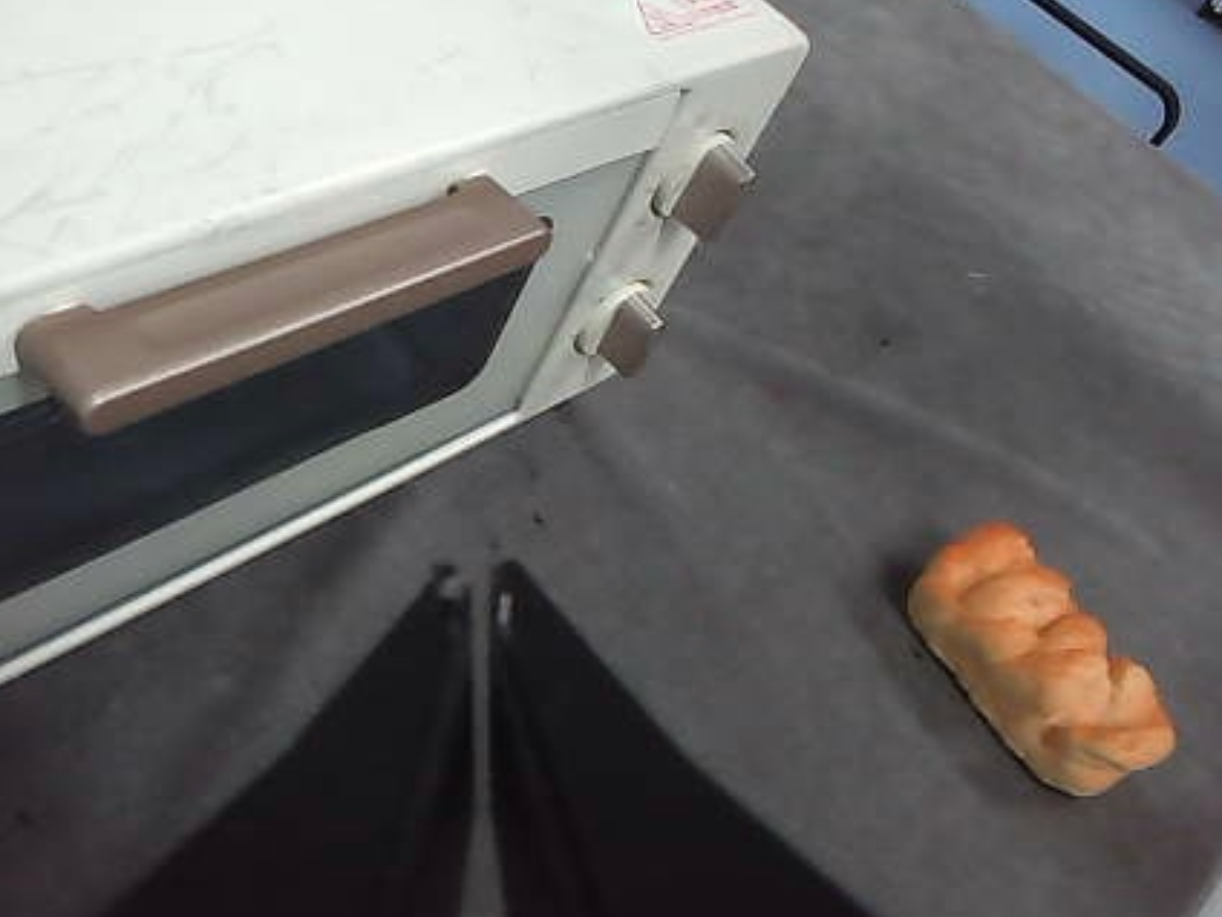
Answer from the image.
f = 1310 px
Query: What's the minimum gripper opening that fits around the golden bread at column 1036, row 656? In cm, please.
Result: 5.8 cm
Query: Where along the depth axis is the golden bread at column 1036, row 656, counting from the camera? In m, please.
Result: 0.503 m
